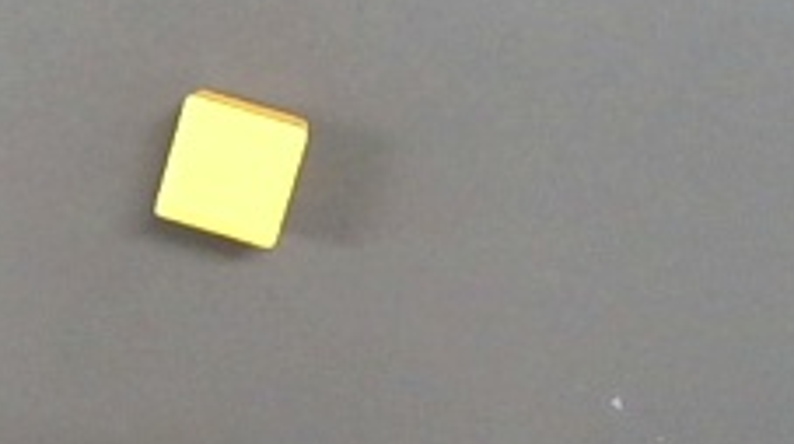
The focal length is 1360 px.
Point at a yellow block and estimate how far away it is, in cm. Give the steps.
Location: (239, 152)
Edges: (213, 234), (250, 102)
Apparent size = sqrt((250 - 213)^2 + (234 - 102)^2) = 137 px
Actual size: about 5.3 cm
Depth = focal length * actual size / apparent size = 1360 * 5.3 / 137 = 52.6 cm
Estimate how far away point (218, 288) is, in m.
0.596
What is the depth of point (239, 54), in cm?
57.4
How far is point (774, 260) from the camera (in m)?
0.575
